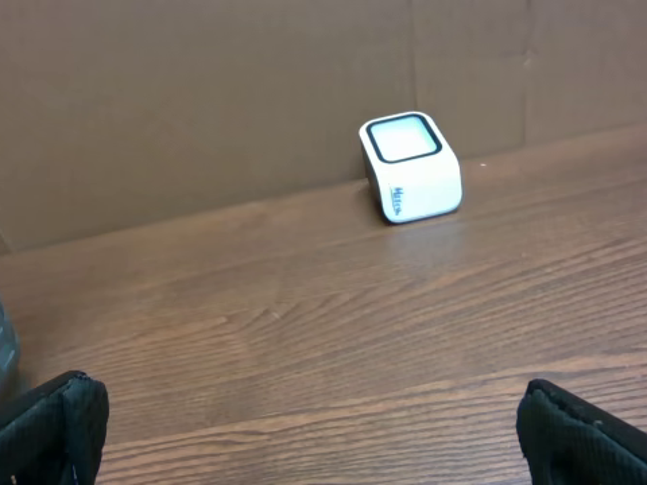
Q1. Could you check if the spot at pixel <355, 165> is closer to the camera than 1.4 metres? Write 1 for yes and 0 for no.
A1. 1

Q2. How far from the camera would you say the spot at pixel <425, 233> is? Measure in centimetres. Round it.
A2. Somewhere near 47 centimetres.

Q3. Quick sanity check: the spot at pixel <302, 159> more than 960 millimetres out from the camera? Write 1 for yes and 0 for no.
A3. 0

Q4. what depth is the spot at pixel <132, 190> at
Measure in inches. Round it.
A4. Close to 25 inches.

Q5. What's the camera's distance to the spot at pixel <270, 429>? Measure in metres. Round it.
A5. Approximately 0.29 metres.

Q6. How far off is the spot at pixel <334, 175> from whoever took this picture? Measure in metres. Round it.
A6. 0.63 metres or so.

